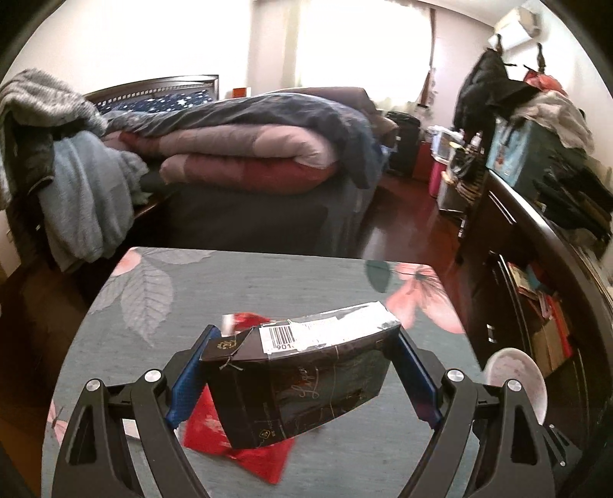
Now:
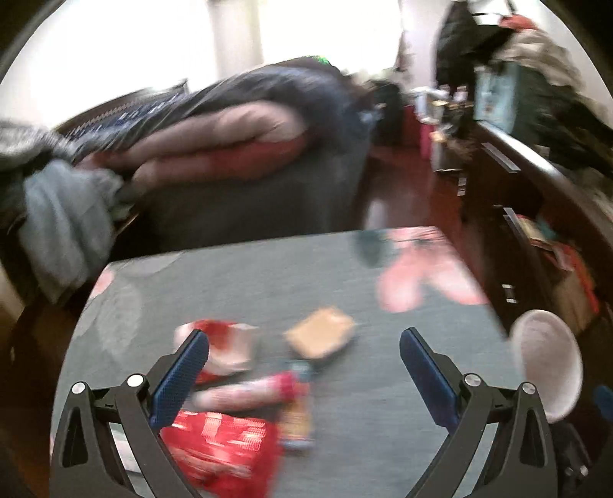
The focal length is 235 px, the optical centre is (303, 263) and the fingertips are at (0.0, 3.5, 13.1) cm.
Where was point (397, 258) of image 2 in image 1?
[401, 287]
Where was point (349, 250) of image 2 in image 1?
[363, 275]
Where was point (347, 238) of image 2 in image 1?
[362, 264]
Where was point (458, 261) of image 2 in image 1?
[450, 297]
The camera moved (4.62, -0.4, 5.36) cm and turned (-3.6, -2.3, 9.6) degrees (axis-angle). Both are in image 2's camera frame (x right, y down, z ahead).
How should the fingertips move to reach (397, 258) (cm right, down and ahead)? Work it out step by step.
Same point in image 1: (401, 287)
Lens distortion: too large to triangulate
Estimated depth ~ 28.0 cm
Right of the camera ~ 11.9 cm
Down from the camera ~ -0.6 cm
Offset = (right, down, depth) - fingertips = (11.9, -0.6, 28.0) - (0.0, 3.5, 13.1) = (11.9, -4.1, 14.9) cm
If I closed now, would that point be between the fingertips? no
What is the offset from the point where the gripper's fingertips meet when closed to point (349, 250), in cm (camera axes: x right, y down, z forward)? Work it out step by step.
Same point in image 1: (363, 275)
Lens distortion: small
Without the rotation = (363, 275) rotated by (3.6, 2.3, -9.6) degrees = (373, 249)
Shift in x = 373 - 349 = 24 px
Pixels from centre = 373 - 303 = 70 px
Depth = (focal length * move right - pixels from centre * move ahead) / shift = (235 * 4.62 - 70 * 5.36) / 24 = (1085.7 - 375.2) / 24 = 710.5 / 24 = 29.6 cm
Right of the camera ~ 6.0 cm
Down from the camera ~ -1.6 cm
Offset = (right, down, depth) - fingertips = (6.0, -1.6, 29.6) - (0.0, 3.5, 13.1) = (6.0, -5.1, 16.5) cm
If I closed now, would that point be between the fingertips? no
